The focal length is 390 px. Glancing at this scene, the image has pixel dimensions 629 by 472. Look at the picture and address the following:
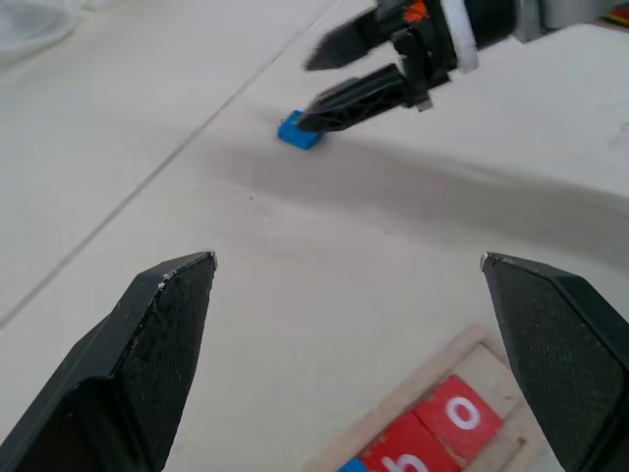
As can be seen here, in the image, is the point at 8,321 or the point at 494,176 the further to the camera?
the point at 494,176

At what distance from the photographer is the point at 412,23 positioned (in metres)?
0.197

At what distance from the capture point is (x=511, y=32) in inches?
7.97

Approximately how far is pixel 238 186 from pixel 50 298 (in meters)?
0.124

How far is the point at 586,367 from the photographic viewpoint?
0.063 m

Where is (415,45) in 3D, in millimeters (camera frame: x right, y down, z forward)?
(52, -98, 197)

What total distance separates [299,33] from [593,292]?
0.391 m

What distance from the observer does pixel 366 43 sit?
246 millimetres

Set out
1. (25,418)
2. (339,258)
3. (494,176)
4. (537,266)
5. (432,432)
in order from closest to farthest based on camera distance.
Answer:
(25,418) < (537,266) < (432,432) < (339,258) < (494,176)

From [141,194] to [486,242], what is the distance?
0.223 metres

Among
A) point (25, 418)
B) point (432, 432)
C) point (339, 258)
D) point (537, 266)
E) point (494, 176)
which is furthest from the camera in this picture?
point (494, 176)

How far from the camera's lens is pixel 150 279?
0.074 m

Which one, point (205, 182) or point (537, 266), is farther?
point (205, 182)

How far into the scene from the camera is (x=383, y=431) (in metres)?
0.171

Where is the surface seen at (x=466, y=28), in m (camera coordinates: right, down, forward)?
(0.075, -0.104, 0.189)

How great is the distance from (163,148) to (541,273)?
0.841ft

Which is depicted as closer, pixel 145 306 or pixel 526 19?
pixel 145 306

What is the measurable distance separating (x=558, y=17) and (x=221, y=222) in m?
0.214

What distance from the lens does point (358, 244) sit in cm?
24.5

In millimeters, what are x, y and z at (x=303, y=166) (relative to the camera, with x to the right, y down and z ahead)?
(-8, -51, 281)

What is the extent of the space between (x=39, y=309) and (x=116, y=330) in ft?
0.550

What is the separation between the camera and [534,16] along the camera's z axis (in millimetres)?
195

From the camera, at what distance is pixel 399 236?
0.821ft
